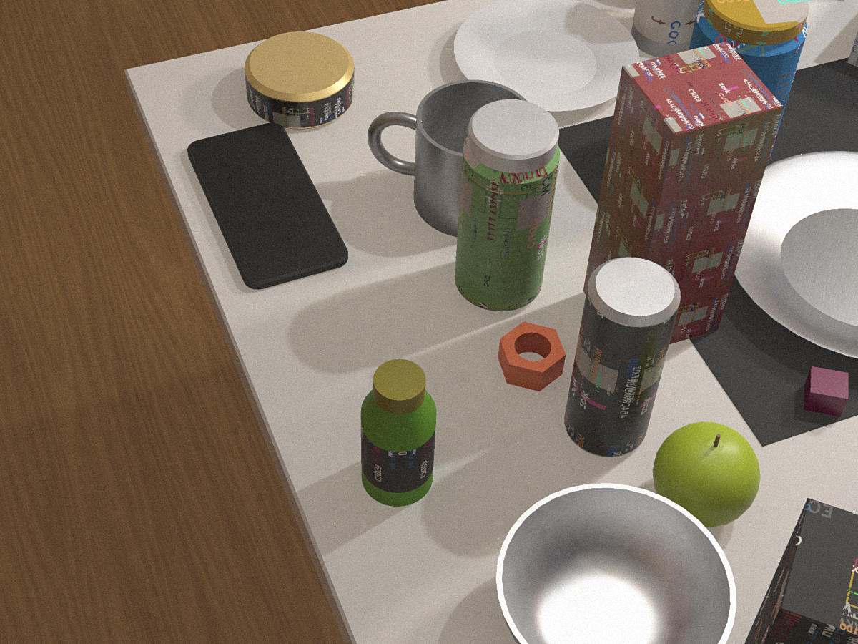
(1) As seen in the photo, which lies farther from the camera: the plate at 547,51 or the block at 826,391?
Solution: The plate
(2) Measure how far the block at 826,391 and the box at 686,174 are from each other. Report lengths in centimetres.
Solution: 18.7 cm
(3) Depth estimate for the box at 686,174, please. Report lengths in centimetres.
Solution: 78.9 cm
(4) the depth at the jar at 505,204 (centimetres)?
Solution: 84.9 cm
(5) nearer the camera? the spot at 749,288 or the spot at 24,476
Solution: The spot at 749,288
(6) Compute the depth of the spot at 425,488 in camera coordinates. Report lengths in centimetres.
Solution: 82.5 cm
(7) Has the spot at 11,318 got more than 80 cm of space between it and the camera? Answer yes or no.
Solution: Yes
